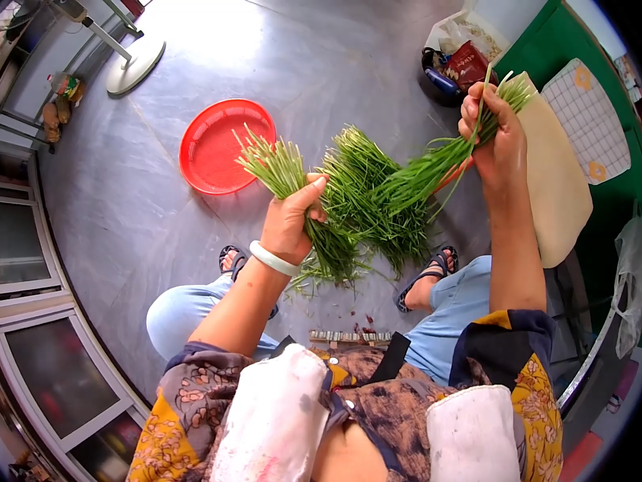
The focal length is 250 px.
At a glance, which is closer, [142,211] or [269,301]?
[269,301]

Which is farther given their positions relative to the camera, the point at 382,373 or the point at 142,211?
the point at 142,211

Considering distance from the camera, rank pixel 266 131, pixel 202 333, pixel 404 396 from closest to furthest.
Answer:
pixel 404 396 → pixel 202 333 → pixel 266 131

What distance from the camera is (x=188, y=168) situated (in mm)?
738

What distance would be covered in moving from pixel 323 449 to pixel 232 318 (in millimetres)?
189

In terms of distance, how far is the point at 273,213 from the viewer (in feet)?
1.019

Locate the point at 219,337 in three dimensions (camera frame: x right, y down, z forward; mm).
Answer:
(-124, 123, 275)

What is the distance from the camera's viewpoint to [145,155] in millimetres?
781

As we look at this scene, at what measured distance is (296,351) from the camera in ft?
0.731

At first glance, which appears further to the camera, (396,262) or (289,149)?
(396,262)

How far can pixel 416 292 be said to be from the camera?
663 mm

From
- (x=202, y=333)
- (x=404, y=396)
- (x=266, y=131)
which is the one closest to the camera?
(x=404, y=396)

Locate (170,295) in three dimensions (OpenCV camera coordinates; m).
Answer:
(-0.231, 0.087, 0.325)

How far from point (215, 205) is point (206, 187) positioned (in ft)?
0.228

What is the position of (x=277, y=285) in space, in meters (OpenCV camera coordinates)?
(-0.056, 0.059, 0.319)

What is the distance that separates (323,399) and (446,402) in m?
0.128

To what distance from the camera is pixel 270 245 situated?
30.1cm

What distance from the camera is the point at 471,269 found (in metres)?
0.377

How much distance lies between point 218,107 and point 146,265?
0.662 meters

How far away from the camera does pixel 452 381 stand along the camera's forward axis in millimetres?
291

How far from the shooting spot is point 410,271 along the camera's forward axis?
0.759 m

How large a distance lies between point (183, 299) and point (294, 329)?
48.0 centimetres

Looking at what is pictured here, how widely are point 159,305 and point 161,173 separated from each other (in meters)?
0.685
